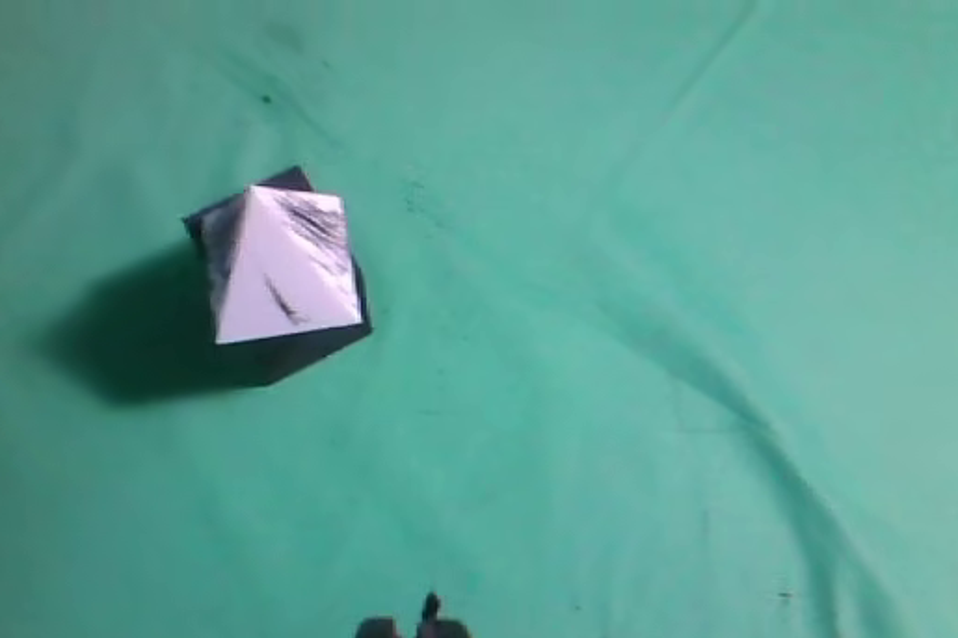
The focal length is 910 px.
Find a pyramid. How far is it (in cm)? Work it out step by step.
Pixel: (285, 278)
Edge pixels: (208, 293), (353, 258)
Apparent span = √((353 - 208)² + (293 - 258)²) = 149 px
Physical span ≈ 6.0 cm
Distance = focal length × physical span / apparent span = 910 × 6.0 / 149 = 36.6 cm
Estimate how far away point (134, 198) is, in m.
0.48
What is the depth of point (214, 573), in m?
0.41
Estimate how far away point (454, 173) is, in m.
0.50
